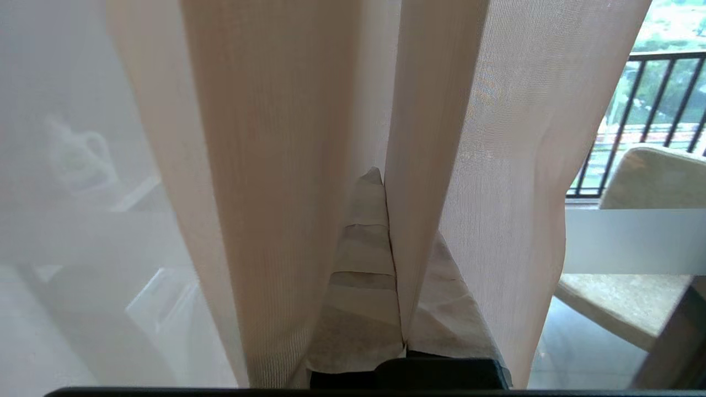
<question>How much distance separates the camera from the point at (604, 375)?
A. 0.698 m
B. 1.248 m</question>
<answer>B</answer>
